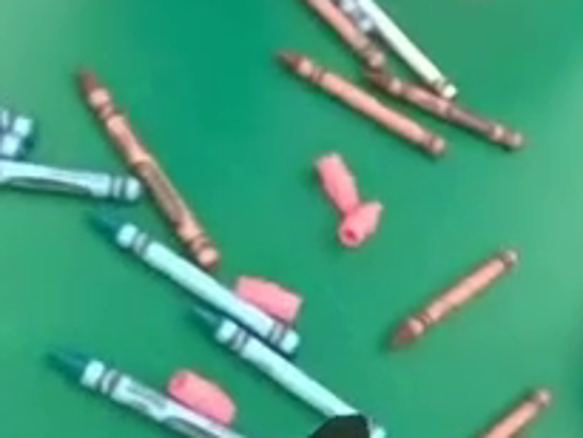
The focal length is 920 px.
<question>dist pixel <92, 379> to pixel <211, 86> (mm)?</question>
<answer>142</answer>
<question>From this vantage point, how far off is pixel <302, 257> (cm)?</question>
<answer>39.8</answer>
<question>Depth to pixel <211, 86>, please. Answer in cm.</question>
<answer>41.3</answer>
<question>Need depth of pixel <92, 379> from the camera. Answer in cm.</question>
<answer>33.2</answer>
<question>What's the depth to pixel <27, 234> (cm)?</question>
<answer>34.9</answer>
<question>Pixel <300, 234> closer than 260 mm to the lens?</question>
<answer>no</answer>
